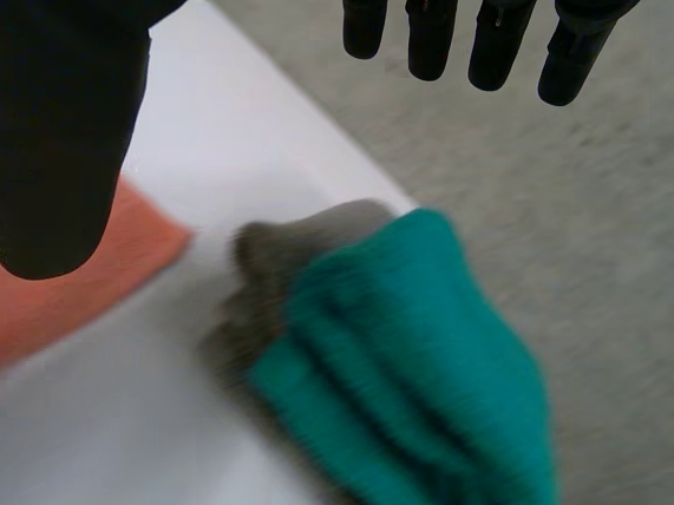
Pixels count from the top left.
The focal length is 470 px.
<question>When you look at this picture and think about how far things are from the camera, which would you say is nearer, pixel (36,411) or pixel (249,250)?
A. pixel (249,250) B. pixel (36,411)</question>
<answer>B</answer>
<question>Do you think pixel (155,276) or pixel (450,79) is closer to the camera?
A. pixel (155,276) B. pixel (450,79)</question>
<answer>A</answer>
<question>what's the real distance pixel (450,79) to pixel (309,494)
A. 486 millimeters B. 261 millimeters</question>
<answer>A</answer>
